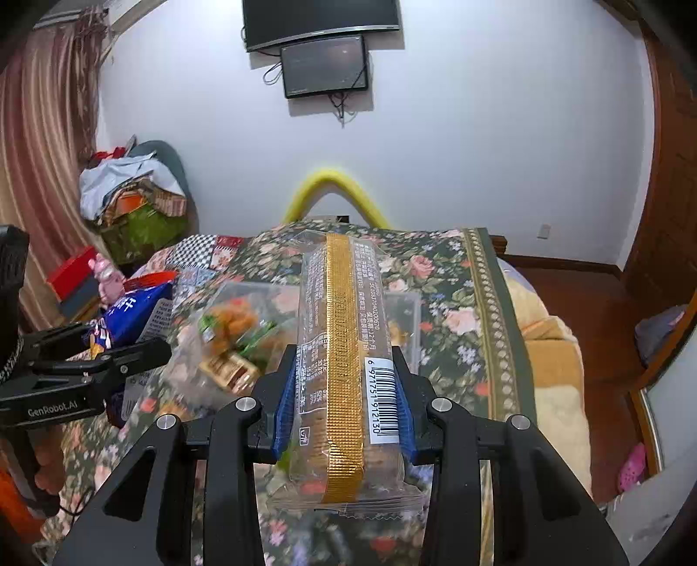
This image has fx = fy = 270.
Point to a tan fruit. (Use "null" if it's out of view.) null
Find a monitor and give the pixel. (Use "null" if it's out of view.) x=325, y=65
Pixel x=468, y=149 closer than 150 cm to the lens? yes
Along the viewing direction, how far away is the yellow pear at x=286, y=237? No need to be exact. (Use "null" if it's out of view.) null
what's the real distance pixel x=491, y=376 to the bag at x=131, y=309
No need to be exact. (Use "null" if it's out of view.) about 34 cm
camera to pixel x=493, y=209 distance pls
No need to be exact. about 122 cm
